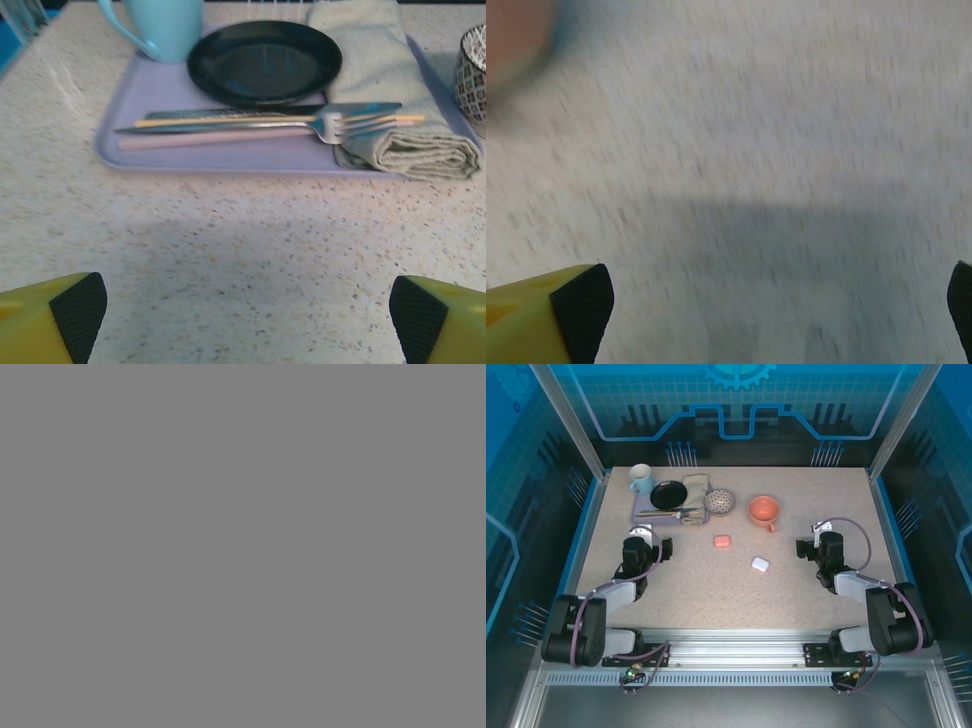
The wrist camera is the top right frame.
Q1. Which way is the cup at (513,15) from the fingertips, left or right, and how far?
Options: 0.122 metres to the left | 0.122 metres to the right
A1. 0.122 metres to the left

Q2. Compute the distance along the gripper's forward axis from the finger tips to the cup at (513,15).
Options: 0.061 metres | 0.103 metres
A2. 0.103 metres

